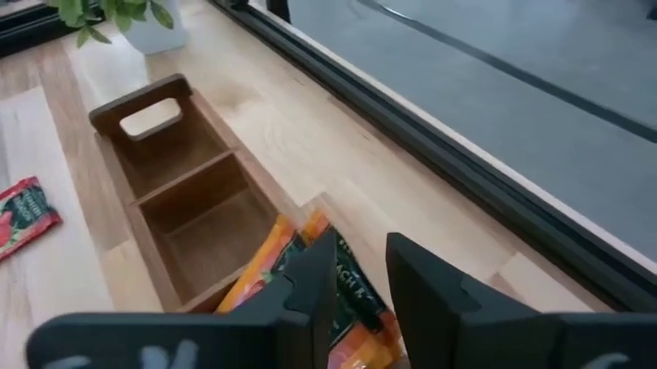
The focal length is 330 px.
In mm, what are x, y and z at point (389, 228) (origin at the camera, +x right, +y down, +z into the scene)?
(40, 28, 225)

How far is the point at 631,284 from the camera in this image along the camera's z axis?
0.593 feet

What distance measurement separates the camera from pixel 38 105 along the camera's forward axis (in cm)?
34.5

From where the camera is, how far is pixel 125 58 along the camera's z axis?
38.8 cm

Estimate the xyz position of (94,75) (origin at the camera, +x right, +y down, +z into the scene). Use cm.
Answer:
(-26.4, -12.5, 37.1)

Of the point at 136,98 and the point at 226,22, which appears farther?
the point at 226,22

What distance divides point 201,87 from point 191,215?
171 mm

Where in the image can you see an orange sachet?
[272, 267]

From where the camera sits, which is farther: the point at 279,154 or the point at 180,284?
the point at 279,154

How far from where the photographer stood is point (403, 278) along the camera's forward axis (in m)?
0.087

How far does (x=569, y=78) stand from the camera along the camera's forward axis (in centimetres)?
160.9

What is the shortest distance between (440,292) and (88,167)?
12.49 inches

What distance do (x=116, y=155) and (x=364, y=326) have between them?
0.641 ft

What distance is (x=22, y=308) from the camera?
21.0cm

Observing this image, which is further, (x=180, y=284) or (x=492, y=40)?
(x=492, y=40)

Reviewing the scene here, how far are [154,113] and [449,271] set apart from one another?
0.327 m

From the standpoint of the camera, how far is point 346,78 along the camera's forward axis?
303 millimetres

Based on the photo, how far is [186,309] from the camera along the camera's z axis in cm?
15.1
